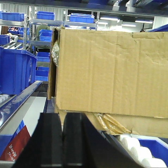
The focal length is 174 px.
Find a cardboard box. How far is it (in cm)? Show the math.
Location: (115, 69)
Opposite edges: (110, 134), (112, 31)
Size in pixels = √((112 - 110)² + (134 - 31)²) = 103 px
Real size ≈ 18.9 cm
Depth = focal length · real size / size in pixels = 174 · 18.9 / 103 = 31.9 cm
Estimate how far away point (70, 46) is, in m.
0.326
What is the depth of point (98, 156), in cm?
6.8
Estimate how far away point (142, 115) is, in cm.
31.8
